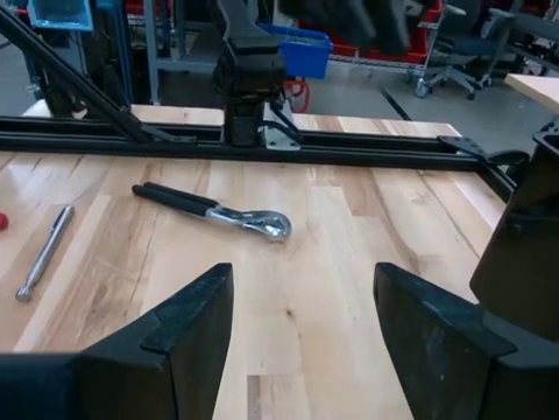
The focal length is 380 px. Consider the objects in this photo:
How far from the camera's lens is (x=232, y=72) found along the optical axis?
0.460 metres

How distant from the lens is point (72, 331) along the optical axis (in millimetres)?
296

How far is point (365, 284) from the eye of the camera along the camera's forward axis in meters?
0.371

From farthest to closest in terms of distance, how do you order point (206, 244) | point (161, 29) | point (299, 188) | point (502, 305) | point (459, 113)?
point (459, 113)
point (161, 29)
point (299, 188)
point (206, 244)
point (502, 305)

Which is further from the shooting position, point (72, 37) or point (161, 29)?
point (161, 29)

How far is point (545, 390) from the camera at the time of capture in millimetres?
49

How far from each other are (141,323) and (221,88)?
45.9 centimetres

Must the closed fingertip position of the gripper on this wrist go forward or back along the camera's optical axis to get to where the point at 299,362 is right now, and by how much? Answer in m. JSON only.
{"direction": "forward", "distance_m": 0.187}

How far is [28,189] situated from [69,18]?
6.670 ft

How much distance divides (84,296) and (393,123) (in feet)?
1.910

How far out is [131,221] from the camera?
0.413m

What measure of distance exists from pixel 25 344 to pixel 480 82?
4094 millimetres

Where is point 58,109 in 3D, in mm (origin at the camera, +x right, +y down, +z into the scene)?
(-352, -161, 587)

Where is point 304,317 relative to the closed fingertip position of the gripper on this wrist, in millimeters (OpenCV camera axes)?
(14, 76, 222)

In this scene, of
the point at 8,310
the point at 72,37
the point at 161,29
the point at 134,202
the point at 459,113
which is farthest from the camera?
the point at 459,113

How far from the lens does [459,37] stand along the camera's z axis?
3.386 metres

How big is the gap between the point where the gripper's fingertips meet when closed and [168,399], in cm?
6.0

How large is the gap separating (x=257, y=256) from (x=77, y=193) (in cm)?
23.8

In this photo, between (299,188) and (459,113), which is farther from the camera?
(459,113)

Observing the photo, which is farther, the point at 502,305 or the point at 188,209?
the point at 188,209

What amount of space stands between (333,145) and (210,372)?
0.528 meters

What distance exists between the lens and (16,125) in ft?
1.747

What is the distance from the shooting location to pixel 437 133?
676 mm

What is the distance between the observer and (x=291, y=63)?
2.417 meters

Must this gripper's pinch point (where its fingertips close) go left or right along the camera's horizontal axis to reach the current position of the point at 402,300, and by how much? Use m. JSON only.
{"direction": "right", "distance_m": 0.021}

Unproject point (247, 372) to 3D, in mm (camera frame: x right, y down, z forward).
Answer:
(-24, 124, 285)

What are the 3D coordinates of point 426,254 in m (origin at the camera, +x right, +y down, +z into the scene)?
(0.161, 0.049, 0.416)
